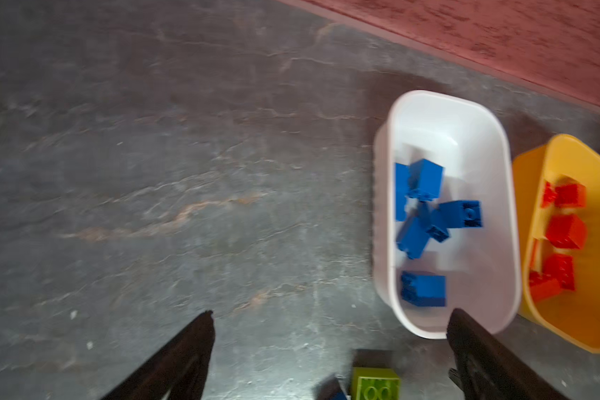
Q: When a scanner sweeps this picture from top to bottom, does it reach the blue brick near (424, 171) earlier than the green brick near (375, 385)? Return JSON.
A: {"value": "yes"}
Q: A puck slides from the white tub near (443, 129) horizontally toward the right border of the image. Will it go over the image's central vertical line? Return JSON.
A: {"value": "no"}
